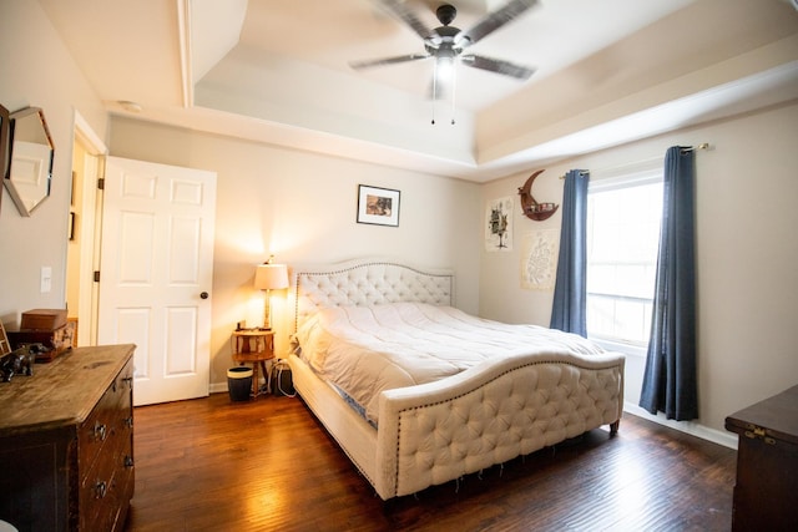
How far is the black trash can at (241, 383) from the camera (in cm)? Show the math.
Opposite edges: (240, 366), (240, 401)
Physical span ≈ 32.5 cm
Apparent span = 401 - 366 = 35 px
Focal length ≈ 360 px
Depth = focal length · physical span / apparent span = 360 · 32.5 / 35 = 334.3 cm
